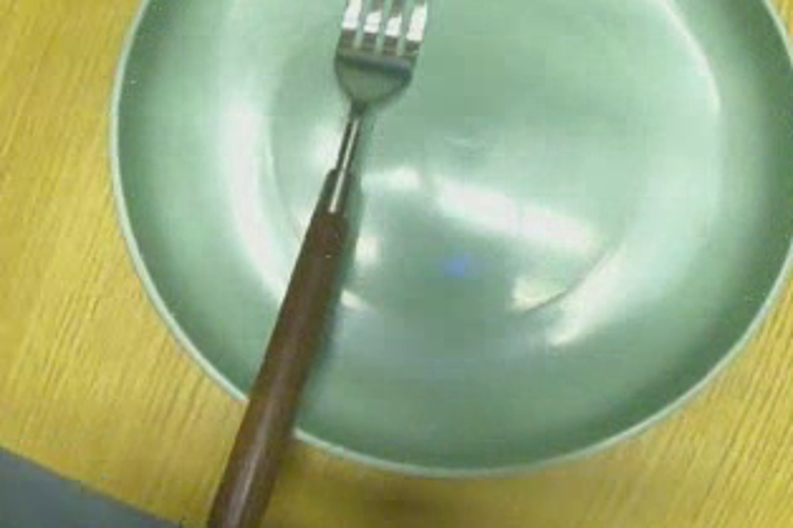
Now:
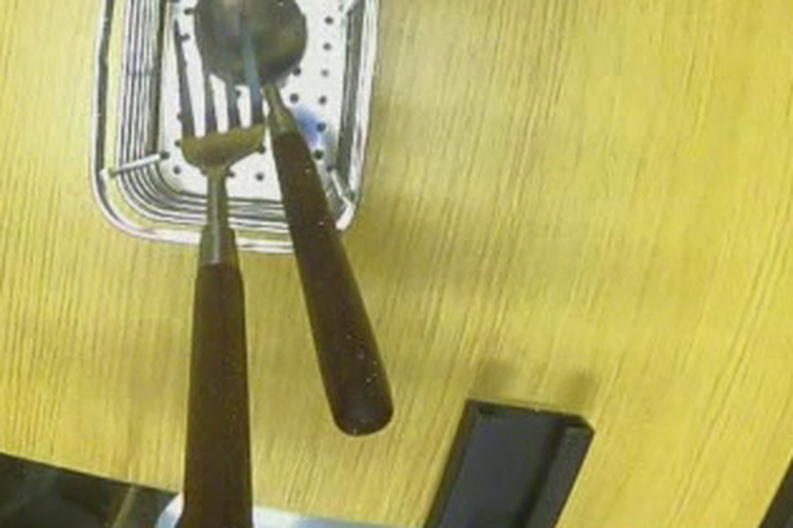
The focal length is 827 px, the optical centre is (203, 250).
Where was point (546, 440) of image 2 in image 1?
out of view
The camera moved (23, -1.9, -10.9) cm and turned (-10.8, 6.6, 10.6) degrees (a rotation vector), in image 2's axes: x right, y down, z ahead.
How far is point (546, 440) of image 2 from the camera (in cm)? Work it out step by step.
Match in image 1: out of view, so can't triangulate
Estimated depth ≈ 31.3 cm
